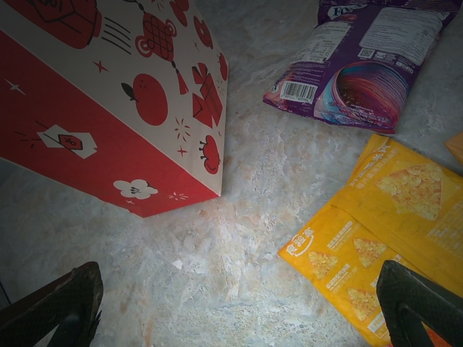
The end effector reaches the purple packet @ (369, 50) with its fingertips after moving 11.9cm right, 6.2cm up and 21.3cm forward.
